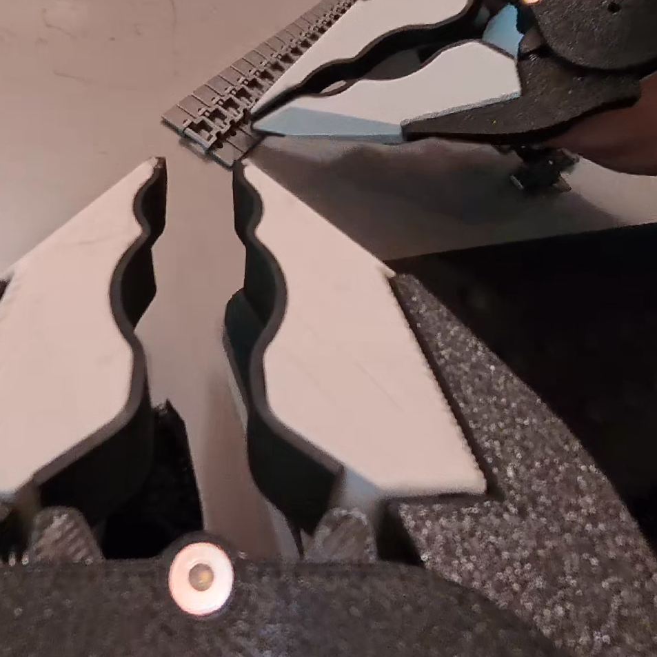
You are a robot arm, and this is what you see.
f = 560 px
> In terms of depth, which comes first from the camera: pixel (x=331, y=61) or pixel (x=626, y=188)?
pixel (x=331, y=61)
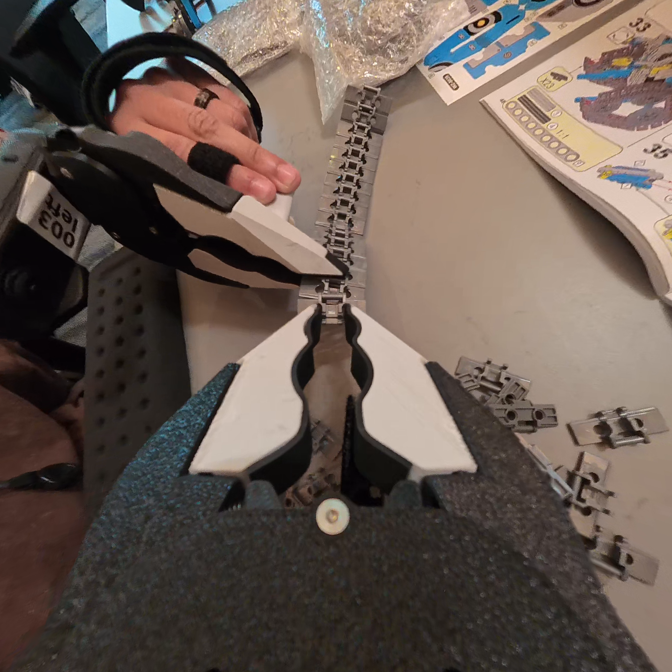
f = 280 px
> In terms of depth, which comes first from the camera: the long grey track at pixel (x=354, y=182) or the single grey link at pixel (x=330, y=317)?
the single grey link
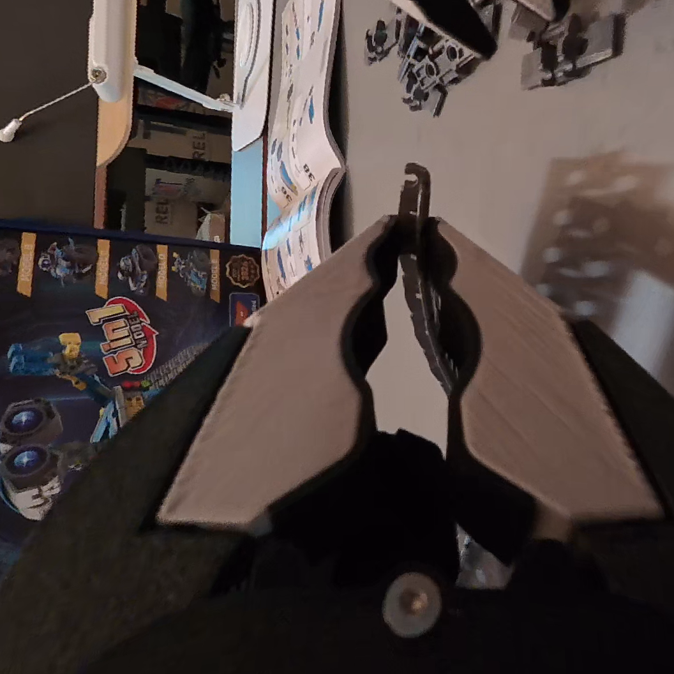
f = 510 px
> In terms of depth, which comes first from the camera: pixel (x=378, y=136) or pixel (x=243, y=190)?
pixel (x=378, y=136)
